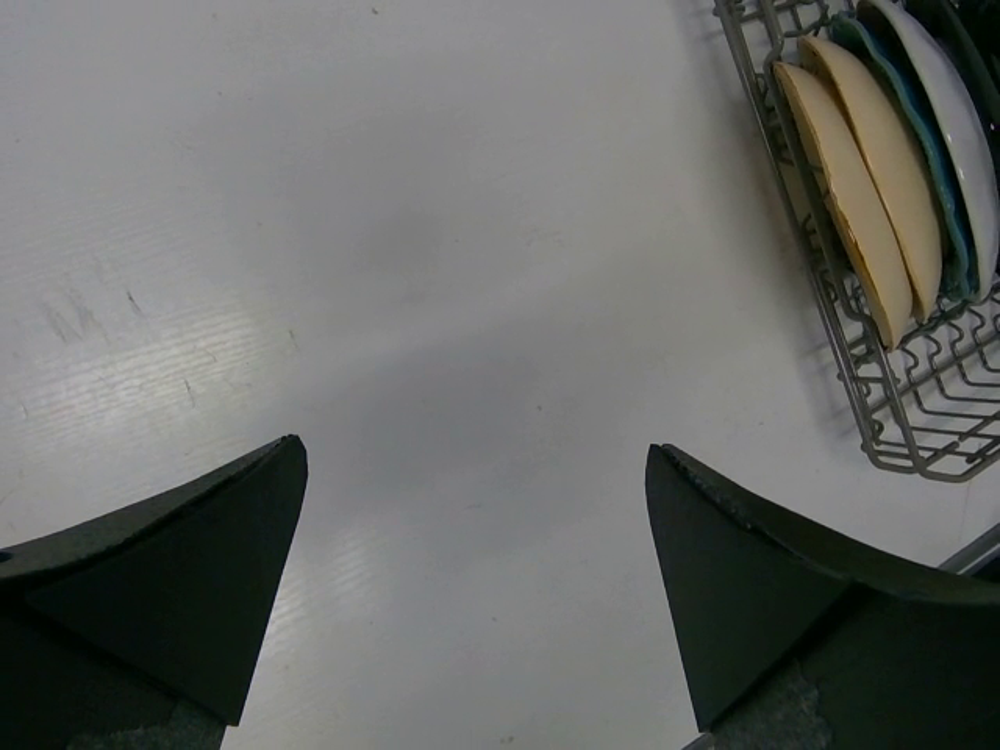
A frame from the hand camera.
Horizontally, the teal plate at column 944, row 185 is offset from the gripper to the right.
Along the gripper's pointing direction, the teal plate at column 944, row 185 lies ahead of the fingertips by twenty-one centimetres.
